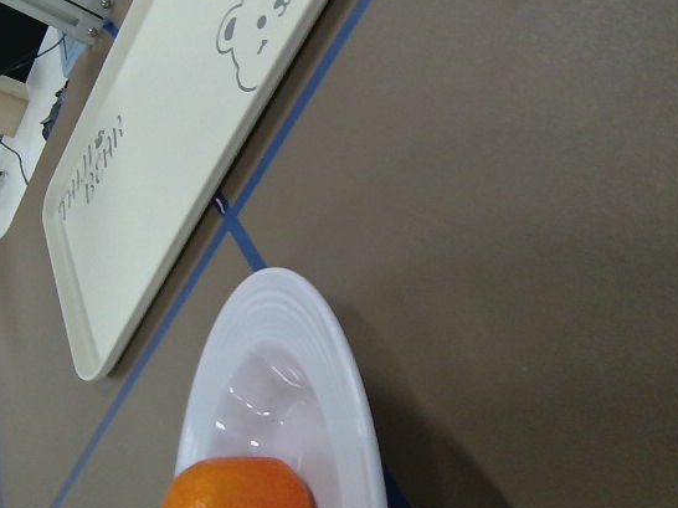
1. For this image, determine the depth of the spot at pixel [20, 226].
Around 67.0 cm.
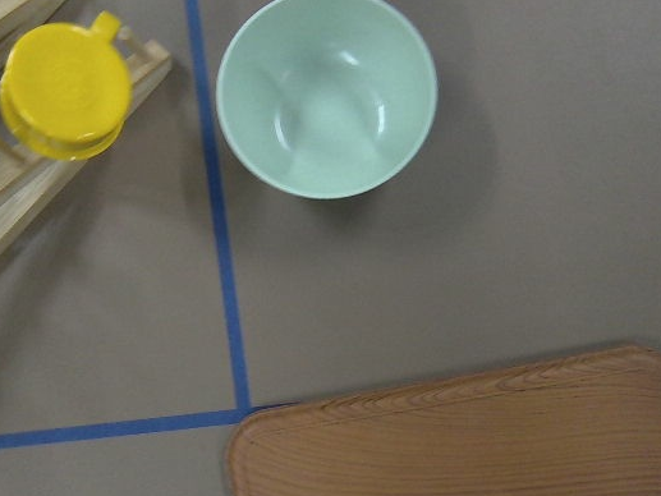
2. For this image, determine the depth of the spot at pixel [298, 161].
Around 41.6 cm.
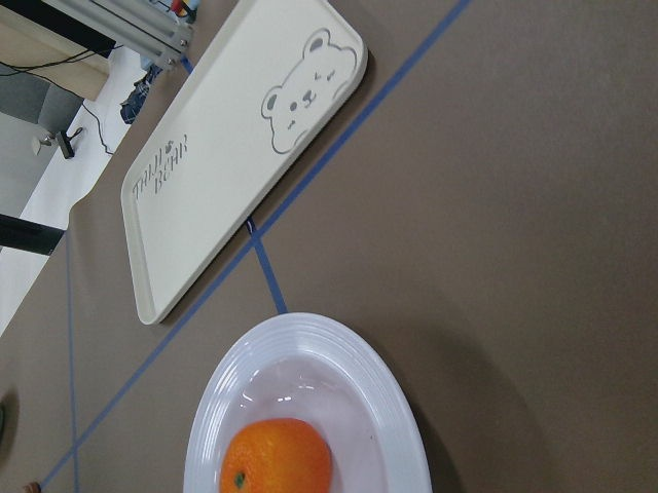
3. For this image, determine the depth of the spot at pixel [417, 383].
Around 29.1 cm.
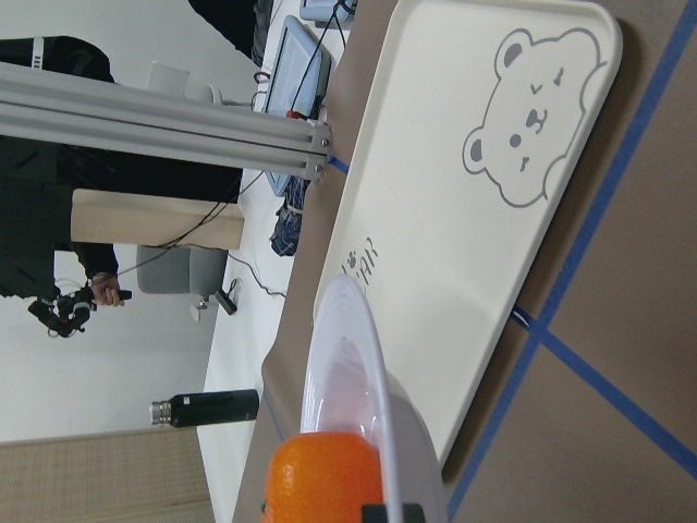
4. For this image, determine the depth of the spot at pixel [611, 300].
Around 28.3 cm.
